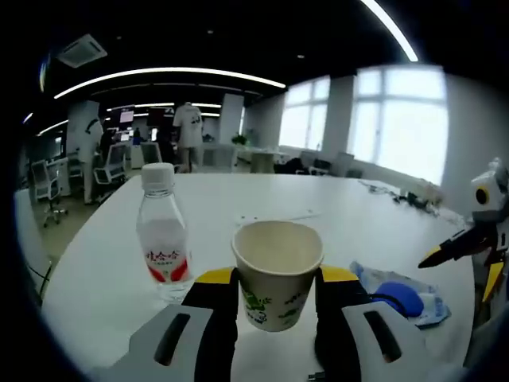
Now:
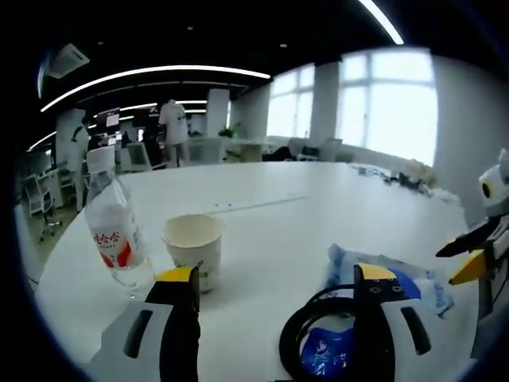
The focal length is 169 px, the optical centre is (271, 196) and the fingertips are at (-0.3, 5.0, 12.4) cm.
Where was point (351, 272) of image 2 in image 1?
[368, 285]
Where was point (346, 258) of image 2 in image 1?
[364, 273]
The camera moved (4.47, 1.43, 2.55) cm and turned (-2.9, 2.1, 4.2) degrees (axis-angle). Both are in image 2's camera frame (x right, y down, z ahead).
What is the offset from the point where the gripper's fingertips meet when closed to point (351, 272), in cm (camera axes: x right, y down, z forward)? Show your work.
In image 1: (368, 285)
Lens distortion: too large to triangulate
Estimated depth ≈ 20.4 cm
Right of the camera ≈ 11.2 cm
Down from the camera ≈ 10.8 cm
From the fingertips = (right, down, depth) - fingertips = (11.2, 10.8, 20.4) - (-0.3, 5.0, 12.4) = (11.5, 5.8, 8.0) cm
Is that point where the fingertips would close? no
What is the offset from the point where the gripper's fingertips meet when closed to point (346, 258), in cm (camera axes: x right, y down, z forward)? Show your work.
In image 1: (364, 273)
Lens distortion: too large to triangulate
Estimated depth ≈ 22.7 cm
Right of the camera ≈ 11.3 cm
Down from the camera ≈ 9.4 cm
From the fingertips = (right, down, depth) - fingertips = (11.3, 9.4, 22.7) - (-0.3, 5.0, 12.4) = (11.6, 4.4, 10.3) cm
Is that point where the fingertips would close? no
